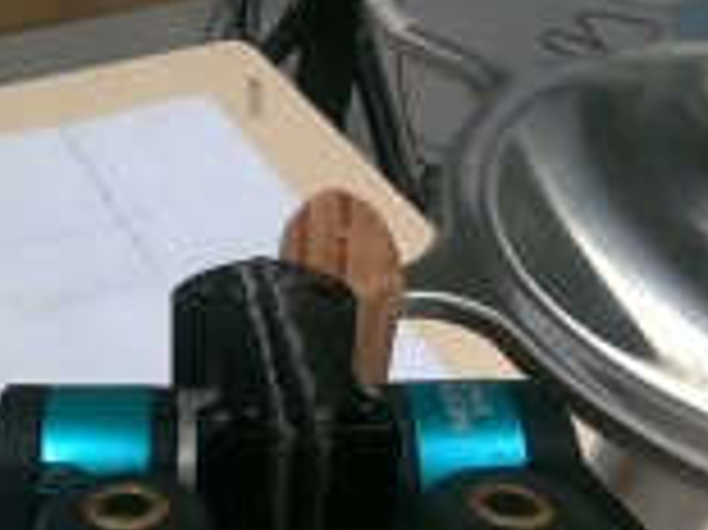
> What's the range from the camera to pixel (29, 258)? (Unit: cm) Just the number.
65.7
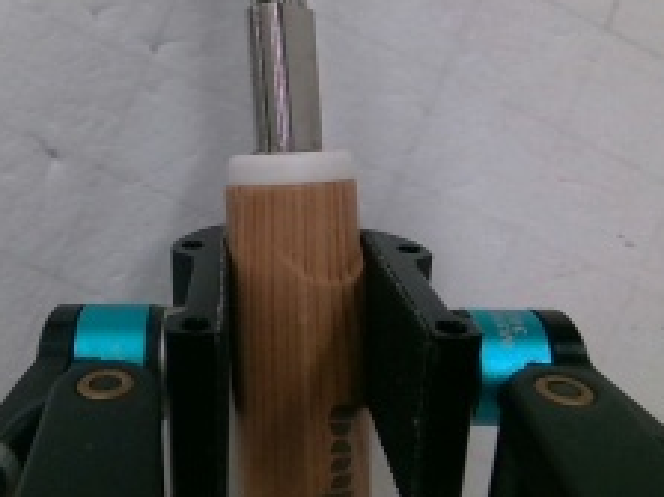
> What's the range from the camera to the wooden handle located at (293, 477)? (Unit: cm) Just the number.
8.1
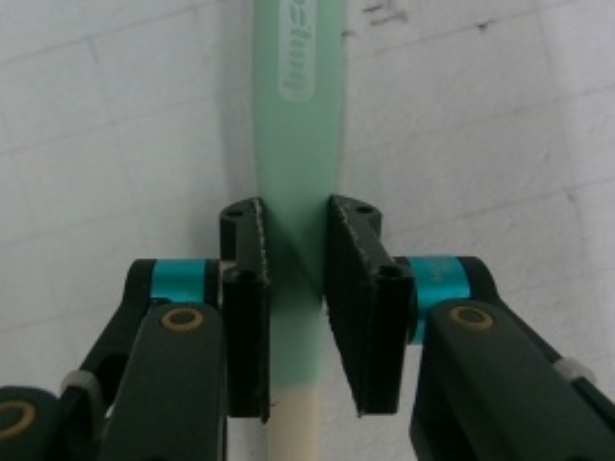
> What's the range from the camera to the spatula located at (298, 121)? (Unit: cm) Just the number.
9.6
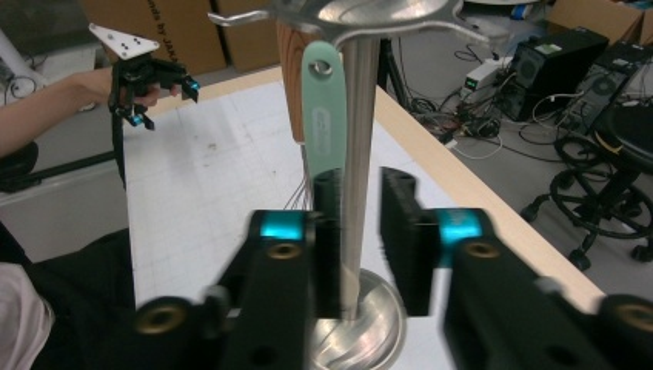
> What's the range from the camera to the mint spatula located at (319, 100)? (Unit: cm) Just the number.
11.8
